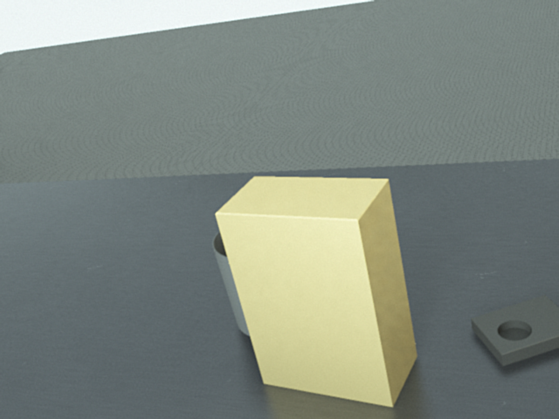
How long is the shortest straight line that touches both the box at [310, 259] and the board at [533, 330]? Roughly 0.051 m.
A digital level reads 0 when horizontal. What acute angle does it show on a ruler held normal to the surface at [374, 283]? Roughly 1 degree.
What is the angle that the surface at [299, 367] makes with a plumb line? Roughly 0 degrees.
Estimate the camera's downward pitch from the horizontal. Roughly 26 degrees.
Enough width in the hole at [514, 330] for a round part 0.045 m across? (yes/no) No.
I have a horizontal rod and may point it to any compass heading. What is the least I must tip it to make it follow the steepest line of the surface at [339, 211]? Roughly 0 degrees.
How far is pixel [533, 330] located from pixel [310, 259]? Roughly 0.186 m.
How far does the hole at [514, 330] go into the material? Roughly 0.007 m.
